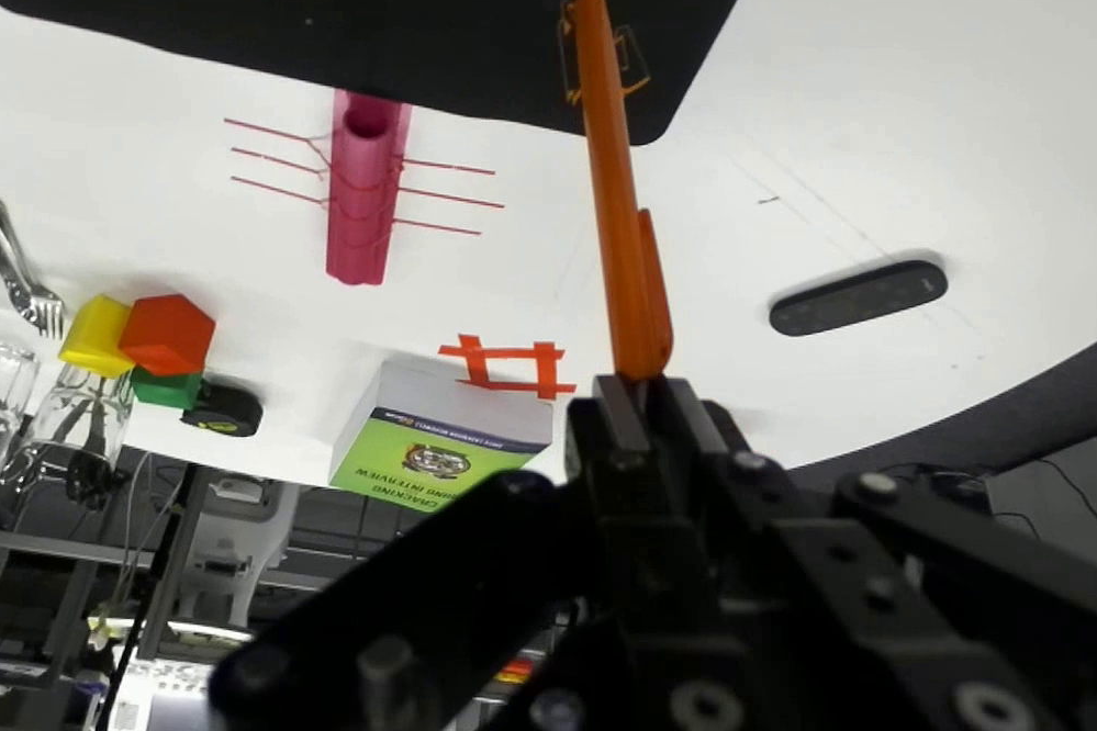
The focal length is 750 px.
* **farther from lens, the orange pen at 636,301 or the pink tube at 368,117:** The pink tube
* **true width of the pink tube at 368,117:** 4 cm
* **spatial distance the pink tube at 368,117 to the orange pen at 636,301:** 30 cm
